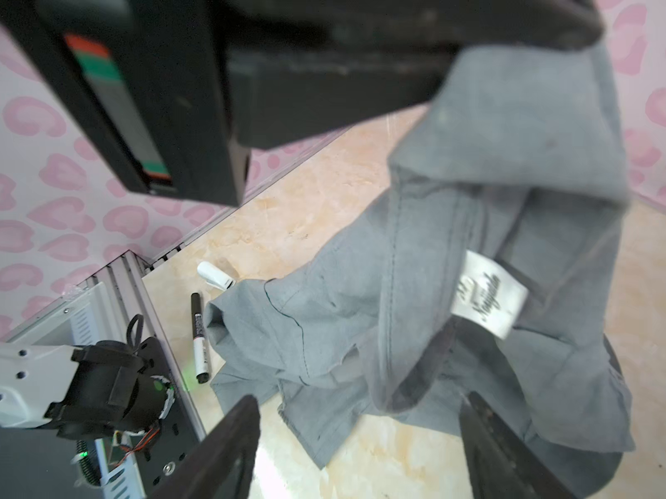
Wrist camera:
When the point at (189, 288) and the point at (479, 438) are compared by camera distance, the farther is the point at (189, 288).
Seen from the camera, of the point at (282, 481) and the point at (127, 443) the further one is the point at (127, 443).
The point at (195, 390) is at a depth of 427 mm.
The image puts the point at (229, 375) at a depth of 419 mm.
